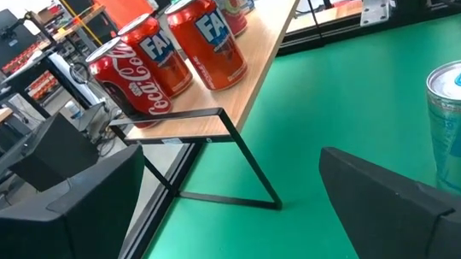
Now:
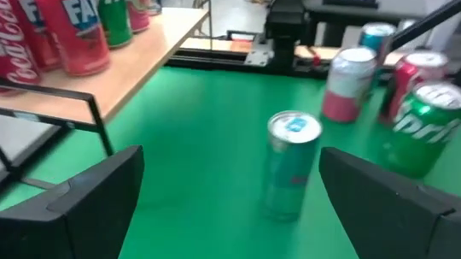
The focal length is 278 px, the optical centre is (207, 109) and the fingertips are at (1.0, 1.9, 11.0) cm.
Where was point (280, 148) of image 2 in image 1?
[454, 111]
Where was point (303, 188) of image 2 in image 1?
out of view
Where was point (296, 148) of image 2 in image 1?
out of view
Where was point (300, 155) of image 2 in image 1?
out of view
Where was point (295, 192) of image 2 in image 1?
out of view
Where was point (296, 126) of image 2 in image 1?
out of view
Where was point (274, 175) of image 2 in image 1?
[452, 145]
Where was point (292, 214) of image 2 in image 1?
out of view
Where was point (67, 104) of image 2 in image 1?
[201, 122]
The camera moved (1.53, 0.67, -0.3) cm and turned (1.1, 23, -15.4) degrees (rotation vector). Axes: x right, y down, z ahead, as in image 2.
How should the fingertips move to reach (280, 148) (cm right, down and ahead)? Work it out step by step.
Match in image 1: (454, 111)
Lens distortion: small, but there's too little parallax to triangulate reliably
Depth by eye ≈ 28.0 cm
Right of the camera = (x − centre x) × depth / focal length = (280 − 207) × 28.0 / 278 = 7.4 cm
Down from the camera = (y − centre y) × depth / focal length = (148 − 109) × 28.0 / 278 = 3.9 cm
Offset = (right, down, depth) − fingertips = (7.4, 3.9, 28.0) − (1.0, 1.9, 11.0) = (6.4, 2.0, 17.0) cm
Between the fingers? no
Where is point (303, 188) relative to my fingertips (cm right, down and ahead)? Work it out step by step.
Match in image 1: out of view, so can't triangulate
Depth by eye ≈ 31.0 cm
Right of the camera = (x − centre x) × depth / focal length = (303 − 207) × 31.0 / 278 = 10.7 cm
Down from the camera = (y − centre y) × depth / focal length = (188 − 109) × 31.0 / 278 = 8.8 cm
Offset = (right, down, depth) − fingertips = (10.7, 8.8, 31.0) − (1.0, 1.9, 11.0) = (9.7, 6.9, 20.0) cm
Between the fingers? no
